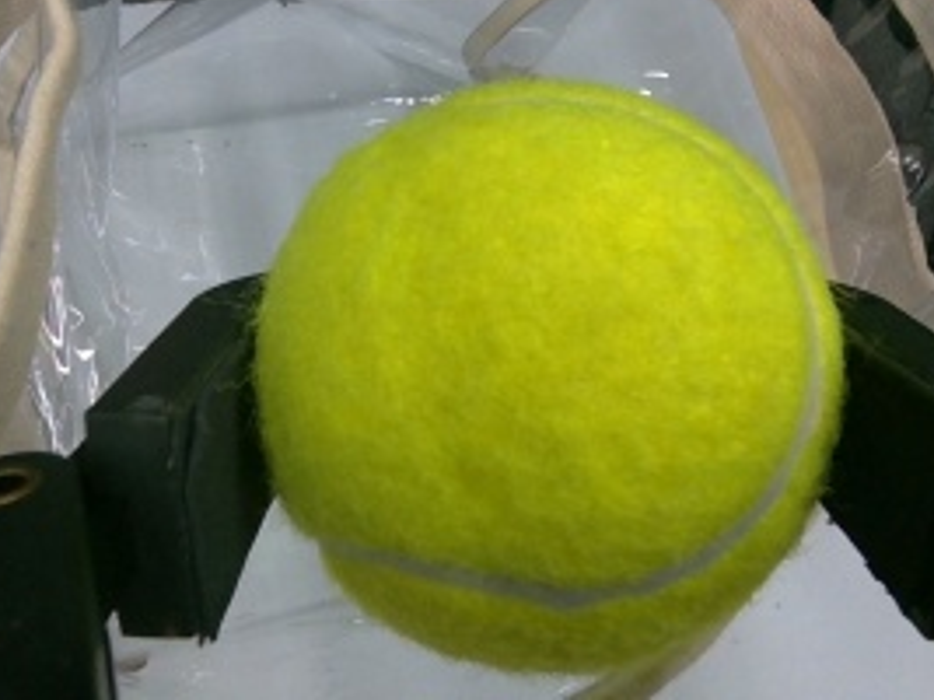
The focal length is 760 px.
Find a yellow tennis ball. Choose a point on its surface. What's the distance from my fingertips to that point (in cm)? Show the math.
Where the fingertips would meet: at (527, 323), depth ≈ 11.2 cm
Yellow tennis ball: at (543, 376), depth ≈ 6.8 cm
Ahead = object depth − fingertip depth = 6.8 − 11.2 = -4.4 cm
Right of the fingertips ≈ -0.2 cm
Down from the fingertips ≈ 0.2 cm
Distance = √(ahead² + right² + down²) = √((-4.4)² + (-0.2)² + 0.2²) = 4.4 cm
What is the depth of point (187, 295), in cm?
30.6
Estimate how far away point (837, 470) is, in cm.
8.6
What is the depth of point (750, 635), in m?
0.321
